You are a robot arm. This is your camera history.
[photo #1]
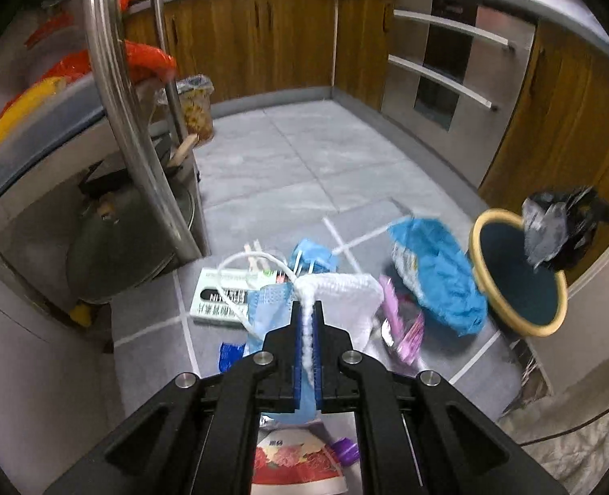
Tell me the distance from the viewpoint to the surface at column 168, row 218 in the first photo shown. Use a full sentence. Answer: The range from the camera to the surface at column 168, row 218 in the first photo shown is 27.9 cm.
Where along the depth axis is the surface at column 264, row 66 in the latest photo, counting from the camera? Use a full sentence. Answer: The z-distance from the camera to the surface at column 264, row 66 in the latest photo is 105.4 cm.
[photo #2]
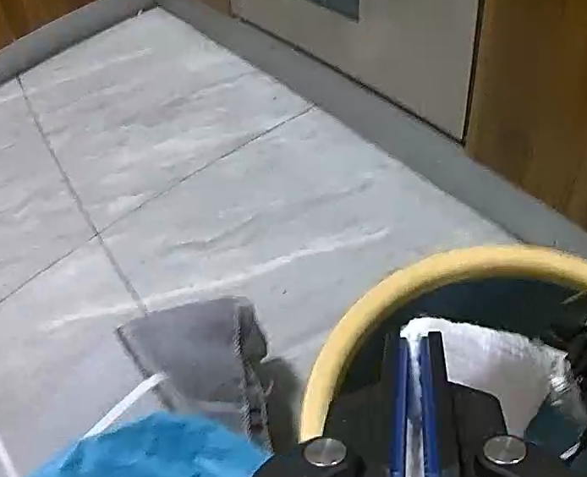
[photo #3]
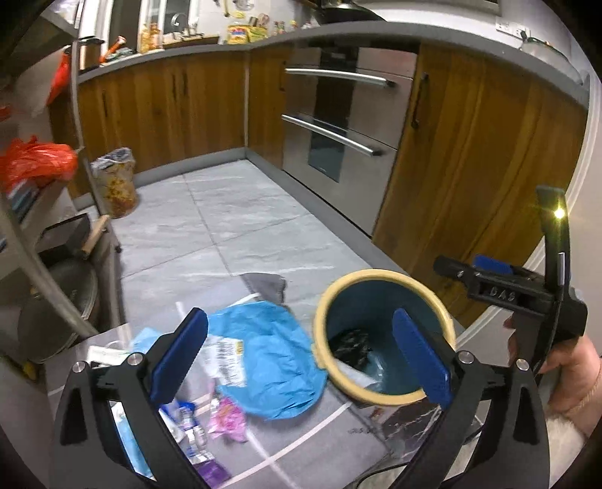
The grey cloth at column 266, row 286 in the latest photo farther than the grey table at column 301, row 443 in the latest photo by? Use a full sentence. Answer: The depth gap between the grey table at column 301, row 443 in the latest photo and the farther grey cloth at column 266, row 286 in the latest photo is 26.2 cm.
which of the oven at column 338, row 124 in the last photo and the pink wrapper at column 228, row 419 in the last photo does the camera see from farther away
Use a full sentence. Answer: Looking at the oven at column 338, row 124 in the last photo and the pink wrapper at column 228, row 419 in the last photo, the one further back is the oven.
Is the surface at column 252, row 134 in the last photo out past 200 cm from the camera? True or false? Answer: false
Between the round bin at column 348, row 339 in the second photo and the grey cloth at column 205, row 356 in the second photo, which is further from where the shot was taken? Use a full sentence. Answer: Given the grey cloth at column 205, row 356 in the second photo and the round bin at column 348, row 339 in the second photo, the farther one from the lens is the grey cloth.
